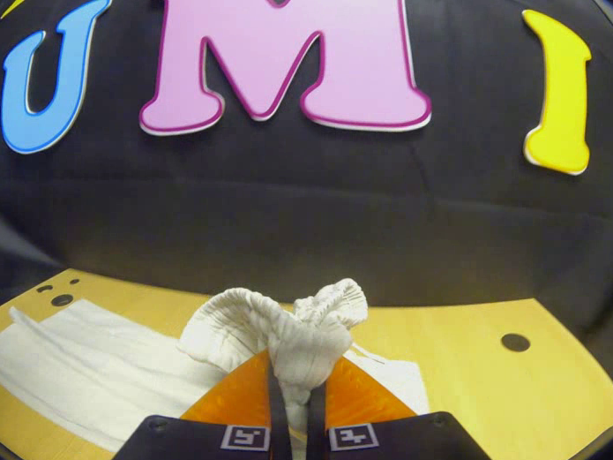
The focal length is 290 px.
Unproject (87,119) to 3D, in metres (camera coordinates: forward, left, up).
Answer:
(0.356, 0.390, 0.224)

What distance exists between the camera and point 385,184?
0.39m

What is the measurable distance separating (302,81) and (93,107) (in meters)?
0.37

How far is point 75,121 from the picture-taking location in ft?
1.17

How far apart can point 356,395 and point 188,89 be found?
17.18 inches

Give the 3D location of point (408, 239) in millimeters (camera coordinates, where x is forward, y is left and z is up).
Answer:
(429, -163, -18)

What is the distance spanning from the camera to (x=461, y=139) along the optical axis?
347 mm

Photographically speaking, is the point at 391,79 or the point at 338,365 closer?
the point at 338,365

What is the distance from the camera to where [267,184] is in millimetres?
403

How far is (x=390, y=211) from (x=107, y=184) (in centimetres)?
49.4

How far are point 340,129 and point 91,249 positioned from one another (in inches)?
22.65

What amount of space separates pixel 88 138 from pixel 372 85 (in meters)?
0.49

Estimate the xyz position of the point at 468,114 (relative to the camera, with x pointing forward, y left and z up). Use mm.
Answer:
(328, -236, 187)

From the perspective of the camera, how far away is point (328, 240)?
439 millimetres

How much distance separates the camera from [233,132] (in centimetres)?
36.8

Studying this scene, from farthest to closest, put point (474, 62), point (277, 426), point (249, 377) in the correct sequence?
1. point (474, 62)
2. point (249, 377)
3. point (277, 426)

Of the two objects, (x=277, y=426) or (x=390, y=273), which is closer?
(x=277, y=426)

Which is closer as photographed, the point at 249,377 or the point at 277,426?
the point at 277,426

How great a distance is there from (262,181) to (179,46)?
0.28m

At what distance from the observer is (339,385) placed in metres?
0.10

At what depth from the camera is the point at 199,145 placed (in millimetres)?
379

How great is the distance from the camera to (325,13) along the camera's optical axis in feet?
0.89

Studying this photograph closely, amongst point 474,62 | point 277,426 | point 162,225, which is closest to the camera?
point 277,426
